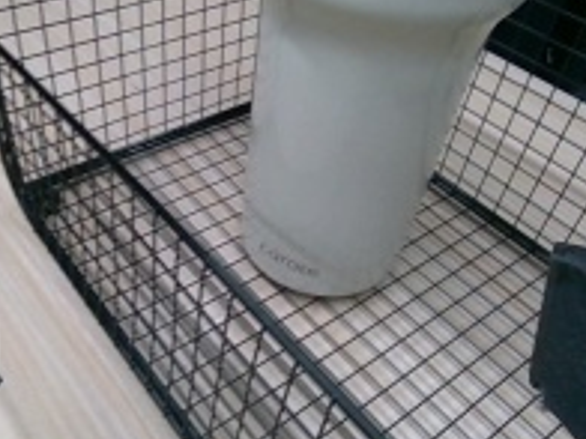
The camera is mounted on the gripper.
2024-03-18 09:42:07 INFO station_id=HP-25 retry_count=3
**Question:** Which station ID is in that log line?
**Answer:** The station ID is HP-25.

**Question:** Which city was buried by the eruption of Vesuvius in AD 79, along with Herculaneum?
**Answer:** Pompeii was buried by that eruption.

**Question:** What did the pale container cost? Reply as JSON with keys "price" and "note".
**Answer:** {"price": null, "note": "can't tell the price from a photo"}

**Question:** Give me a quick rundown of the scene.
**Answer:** A pale, smooth cup-like container stands inside a black wire mesh basket. The basket sits on a light, wood-look surface, and a dark piece pokes in at the right edge.

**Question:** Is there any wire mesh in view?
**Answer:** Yes, black wire mesh.

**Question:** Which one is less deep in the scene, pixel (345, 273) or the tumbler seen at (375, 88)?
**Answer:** the tumbler seen at (375, 88)

